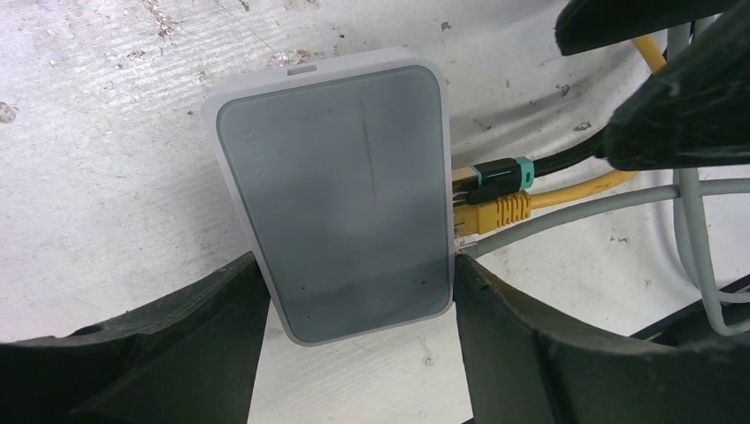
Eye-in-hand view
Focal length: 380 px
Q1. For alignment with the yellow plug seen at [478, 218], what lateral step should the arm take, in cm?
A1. Right 4.5 cm

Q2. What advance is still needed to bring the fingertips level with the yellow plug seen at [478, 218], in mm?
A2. ~10 mm

